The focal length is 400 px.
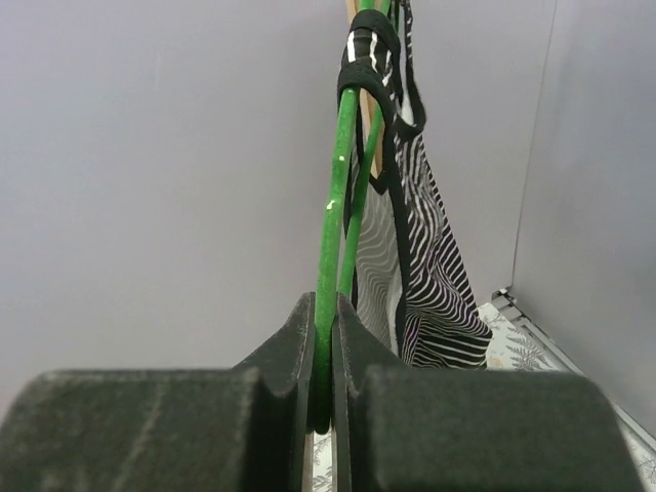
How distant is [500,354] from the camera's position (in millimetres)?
628

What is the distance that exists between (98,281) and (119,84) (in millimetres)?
216

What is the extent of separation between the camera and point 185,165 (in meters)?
0.414

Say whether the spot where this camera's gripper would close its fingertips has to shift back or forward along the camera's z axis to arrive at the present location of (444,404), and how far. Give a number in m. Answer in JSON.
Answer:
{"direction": "back", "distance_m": 0.117}

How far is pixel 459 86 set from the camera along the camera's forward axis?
0.471 m

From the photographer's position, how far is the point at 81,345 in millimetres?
482

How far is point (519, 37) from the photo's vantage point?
46.1 cm

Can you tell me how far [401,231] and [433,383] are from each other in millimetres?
161

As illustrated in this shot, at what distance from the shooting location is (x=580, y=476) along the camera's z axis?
1.15 inches

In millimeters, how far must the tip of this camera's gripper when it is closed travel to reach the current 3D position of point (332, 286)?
31

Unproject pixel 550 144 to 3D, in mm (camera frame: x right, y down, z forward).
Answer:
(294, -141, 527)

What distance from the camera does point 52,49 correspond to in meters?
0.323

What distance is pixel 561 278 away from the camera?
0.597 meters

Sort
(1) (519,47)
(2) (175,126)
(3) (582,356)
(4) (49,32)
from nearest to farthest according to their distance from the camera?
(4) (49,32)
(2) (175,126)
(1) (519,47)
(3) (582,356)

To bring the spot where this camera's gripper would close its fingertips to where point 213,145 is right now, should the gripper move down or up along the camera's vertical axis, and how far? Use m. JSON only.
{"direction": "up", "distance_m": 0.127}

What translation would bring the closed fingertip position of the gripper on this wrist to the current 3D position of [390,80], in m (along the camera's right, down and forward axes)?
(0.025, -0.086, 0.008)

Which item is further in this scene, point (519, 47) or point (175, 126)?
point (519, 47)

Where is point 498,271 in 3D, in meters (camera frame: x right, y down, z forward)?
(0.296, 0.036, 0.697)

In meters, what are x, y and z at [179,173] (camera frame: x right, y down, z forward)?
(-0.154, -0.080, 0.416)

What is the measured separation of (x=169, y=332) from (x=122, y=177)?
0.711ft

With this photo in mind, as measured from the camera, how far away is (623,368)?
53.5 cm

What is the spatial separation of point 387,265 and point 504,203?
0.481 m

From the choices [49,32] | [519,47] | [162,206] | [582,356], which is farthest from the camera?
[582,356]

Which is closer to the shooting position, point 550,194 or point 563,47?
point 563,47

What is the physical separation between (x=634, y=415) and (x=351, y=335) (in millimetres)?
631

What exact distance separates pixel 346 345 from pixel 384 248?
107 millimetres

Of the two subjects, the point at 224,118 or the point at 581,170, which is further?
the point at 581,170
